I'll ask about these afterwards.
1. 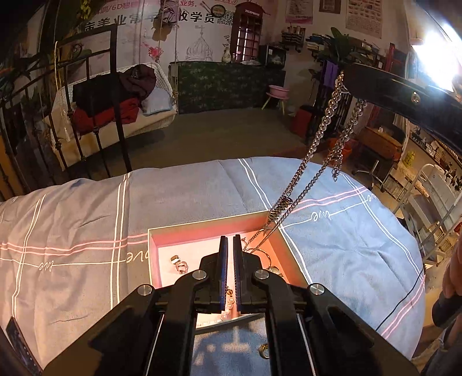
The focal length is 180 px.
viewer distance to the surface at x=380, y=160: 55 inches
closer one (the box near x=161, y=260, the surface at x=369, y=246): the box near x=161, y=260
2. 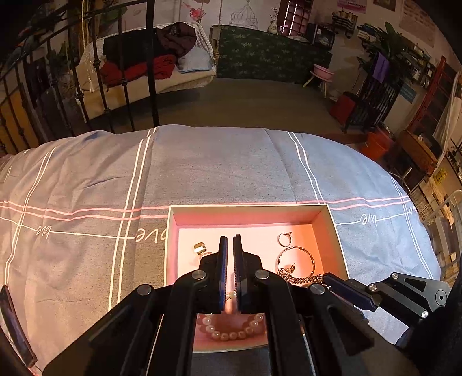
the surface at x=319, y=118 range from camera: 63 inches
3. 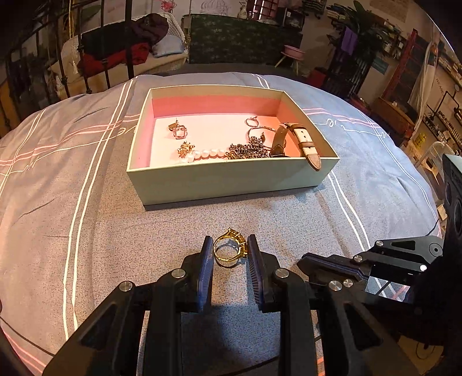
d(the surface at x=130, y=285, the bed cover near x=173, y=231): 3 inches
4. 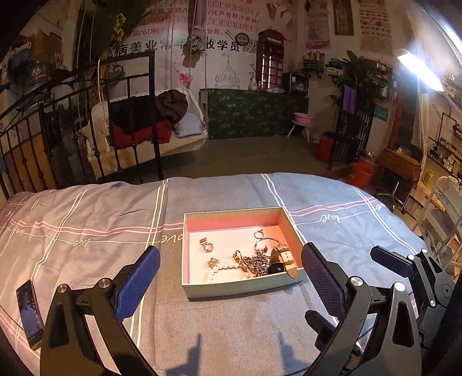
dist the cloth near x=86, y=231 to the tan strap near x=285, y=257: 18 inches
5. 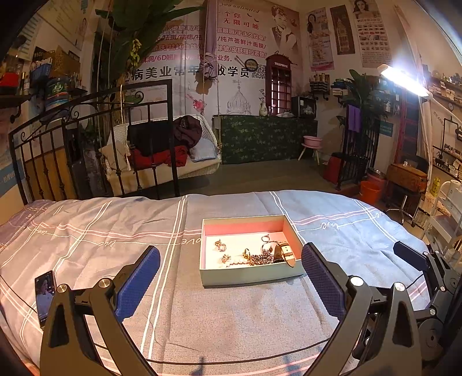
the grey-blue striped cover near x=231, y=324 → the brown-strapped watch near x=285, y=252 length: 6 inches
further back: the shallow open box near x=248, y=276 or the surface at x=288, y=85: the surface at x=288, y=85
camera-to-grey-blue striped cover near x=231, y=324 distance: 9 inches
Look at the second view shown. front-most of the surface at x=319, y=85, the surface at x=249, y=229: the surface at x=249, y=229
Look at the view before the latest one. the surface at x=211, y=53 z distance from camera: 81 inches
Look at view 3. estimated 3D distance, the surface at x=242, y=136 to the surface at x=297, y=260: 6 inches
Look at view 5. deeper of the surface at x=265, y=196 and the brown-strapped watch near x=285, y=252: the surface at x=265, y=196
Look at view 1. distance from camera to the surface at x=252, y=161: 19 inches
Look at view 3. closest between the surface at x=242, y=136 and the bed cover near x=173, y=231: the bed cover near x=173, y=231
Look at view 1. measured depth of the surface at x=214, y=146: 63 inches
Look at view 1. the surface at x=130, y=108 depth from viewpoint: 43 inches
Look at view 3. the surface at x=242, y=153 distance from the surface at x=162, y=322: 7 inches
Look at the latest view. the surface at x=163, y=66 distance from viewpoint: 79 inches
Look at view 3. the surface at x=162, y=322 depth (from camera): 2 inches
